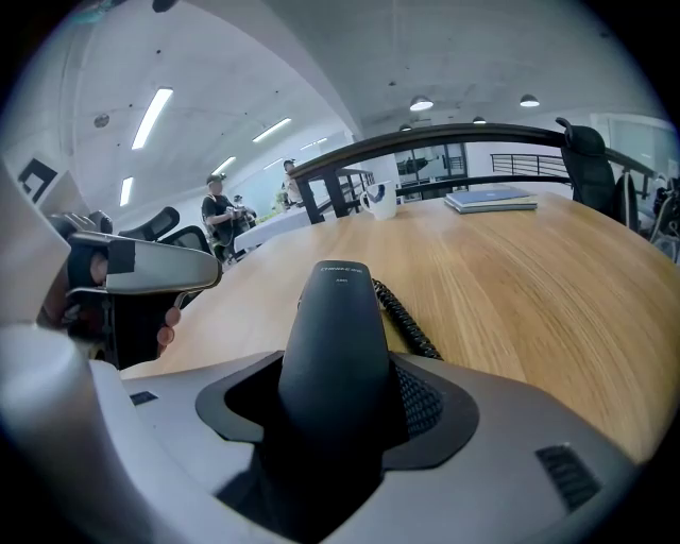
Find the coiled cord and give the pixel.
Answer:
(403, 312)

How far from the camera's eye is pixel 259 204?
445.9 centimetres

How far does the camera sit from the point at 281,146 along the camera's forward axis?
3.554m

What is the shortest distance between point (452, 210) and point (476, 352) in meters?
0.358

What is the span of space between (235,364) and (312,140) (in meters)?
4.971

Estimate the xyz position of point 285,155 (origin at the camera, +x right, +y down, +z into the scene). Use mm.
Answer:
(-1471, -3261, 3719)

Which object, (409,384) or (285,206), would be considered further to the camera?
(285,206)

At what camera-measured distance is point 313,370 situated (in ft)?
0.260

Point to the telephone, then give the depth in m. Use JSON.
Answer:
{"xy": [337, 330], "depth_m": 0.097}

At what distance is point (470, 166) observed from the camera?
12.619 feet

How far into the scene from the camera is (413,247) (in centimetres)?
23.7

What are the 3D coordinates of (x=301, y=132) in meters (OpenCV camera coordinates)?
(-0.978, -3.700, 3.331)

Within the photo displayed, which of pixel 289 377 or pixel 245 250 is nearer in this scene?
pixel 289 377

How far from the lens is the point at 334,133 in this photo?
3.343 m

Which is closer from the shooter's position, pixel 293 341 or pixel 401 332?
pixel 293 341

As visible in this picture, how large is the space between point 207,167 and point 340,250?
19.699ft

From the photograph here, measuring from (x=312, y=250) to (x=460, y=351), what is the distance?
13.14 inches

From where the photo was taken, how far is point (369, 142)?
51.9cm

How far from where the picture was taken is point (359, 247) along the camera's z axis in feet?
0.982
